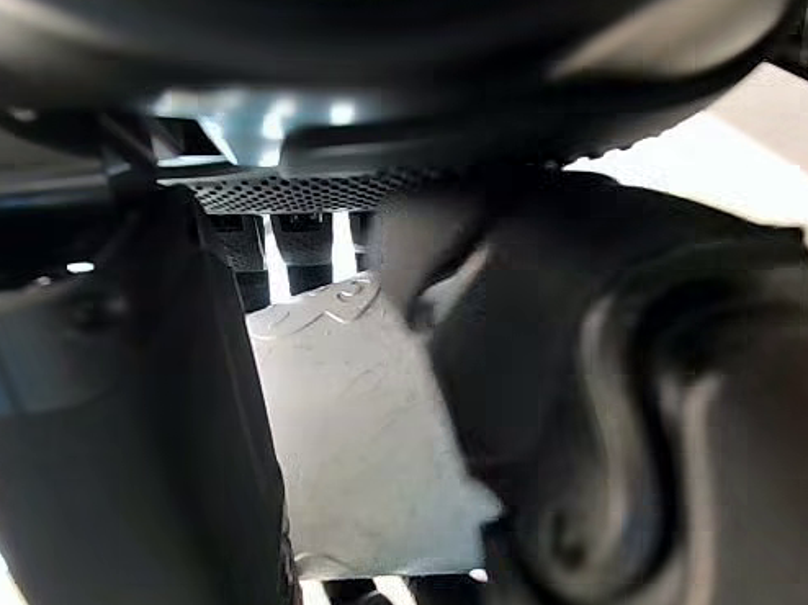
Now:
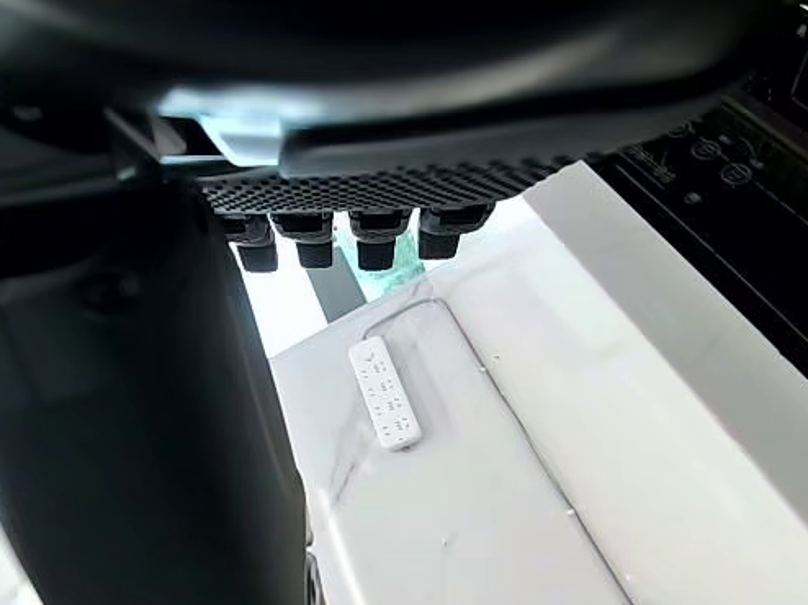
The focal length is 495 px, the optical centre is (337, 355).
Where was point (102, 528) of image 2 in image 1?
on the gripper
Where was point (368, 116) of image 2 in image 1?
on the gripper
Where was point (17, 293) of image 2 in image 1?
on the gripper
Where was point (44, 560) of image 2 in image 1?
on the gripper
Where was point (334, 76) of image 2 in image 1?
on the gripper
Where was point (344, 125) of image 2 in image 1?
on the gripper
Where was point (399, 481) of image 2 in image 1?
hidden
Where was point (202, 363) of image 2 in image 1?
on the gripper
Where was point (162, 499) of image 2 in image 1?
on the gripper
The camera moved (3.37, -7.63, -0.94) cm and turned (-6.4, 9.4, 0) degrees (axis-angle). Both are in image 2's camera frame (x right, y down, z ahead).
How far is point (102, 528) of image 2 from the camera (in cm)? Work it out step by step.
Same point in image 1: it moves with the camera, so can't triangulate
Depth by eye: about 5.2 cm
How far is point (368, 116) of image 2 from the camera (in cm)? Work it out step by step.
Same point in image 1: it moves with the camera, so can't triangulate
Depth by eye: about 5.2 cm
